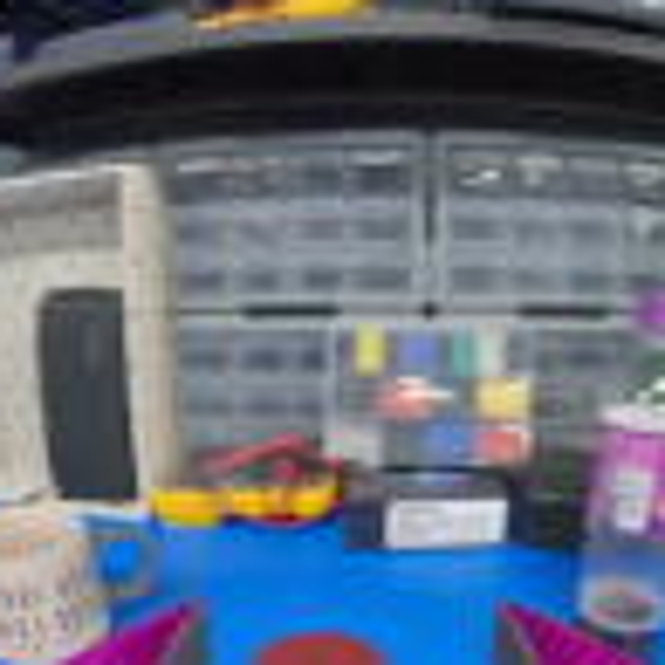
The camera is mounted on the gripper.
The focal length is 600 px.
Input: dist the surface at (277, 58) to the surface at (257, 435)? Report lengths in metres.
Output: About 0.384 m.
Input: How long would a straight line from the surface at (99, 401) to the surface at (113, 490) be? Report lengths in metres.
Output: About 0.095 m.
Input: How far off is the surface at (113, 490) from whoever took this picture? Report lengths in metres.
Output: About 0.565 m.
